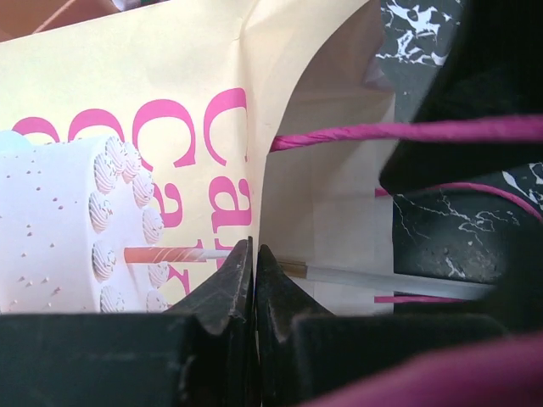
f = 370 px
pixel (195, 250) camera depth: 16.6 cm
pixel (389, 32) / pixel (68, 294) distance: 26.2 cm
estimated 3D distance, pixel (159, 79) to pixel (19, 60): 8.3 cm
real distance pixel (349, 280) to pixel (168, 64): 17.8 cm
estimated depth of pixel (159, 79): 16.9 cm
